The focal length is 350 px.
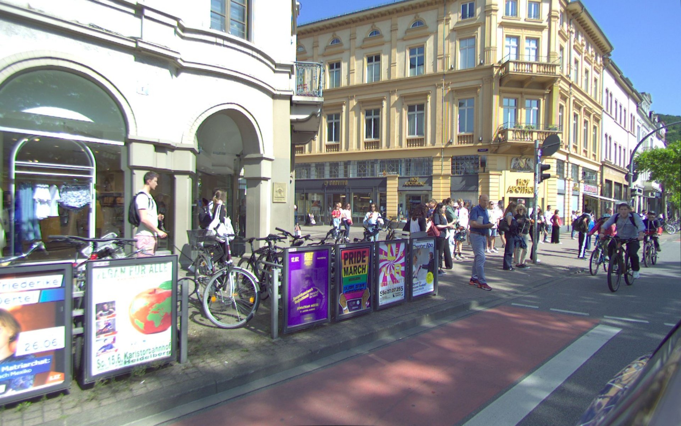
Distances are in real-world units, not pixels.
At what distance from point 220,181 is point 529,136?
62.3ft

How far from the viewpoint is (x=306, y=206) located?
99.0ft

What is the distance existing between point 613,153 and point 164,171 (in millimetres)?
41229

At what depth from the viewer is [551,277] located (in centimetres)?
821

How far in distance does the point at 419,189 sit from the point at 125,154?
20682mm

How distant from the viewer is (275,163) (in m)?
9.90

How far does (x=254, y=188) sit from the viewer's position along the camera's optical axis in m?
9.46

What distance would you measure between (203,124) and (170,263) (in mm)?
3626

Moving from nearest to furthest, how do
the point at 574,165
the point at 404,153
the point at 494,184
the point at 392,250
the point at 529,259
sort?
the point at 392,250 → the point at 529,259 → the point at 494,184 → the point at 404,153 → the point at 574,165

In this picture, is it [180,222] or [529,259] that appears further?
[529,259]

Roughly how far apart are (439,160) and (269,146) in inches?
695

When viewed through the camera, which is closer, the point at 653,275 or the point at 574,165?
the point at 653,275

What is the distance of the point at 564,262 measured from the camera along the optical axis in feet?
34.2

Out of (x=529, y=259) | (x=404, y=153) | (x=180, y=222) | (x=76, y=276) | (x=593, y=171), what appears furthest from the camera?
(x=593, y=171)

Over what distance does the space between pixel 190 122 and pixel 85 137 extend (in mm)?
2596

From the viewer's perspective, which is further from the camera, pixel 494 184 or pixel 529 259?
pixel 494 184

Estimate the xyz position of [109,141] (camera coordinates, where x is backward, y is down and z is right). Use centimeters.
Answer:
(-705, -130, -455)

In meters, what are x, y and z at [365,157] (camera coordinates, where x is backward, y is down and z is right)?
(-27.17, -3.84, 2.25)

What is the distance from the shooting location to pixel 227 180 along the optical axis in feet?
50.8

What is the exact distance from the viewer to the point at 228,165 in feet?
46.0

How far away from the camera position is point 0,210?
7742 mm

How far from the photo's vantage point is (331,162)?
31512mm

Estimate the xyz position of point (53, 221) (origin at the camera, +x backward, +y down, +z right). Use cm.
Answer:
(-1055, 37, -848)
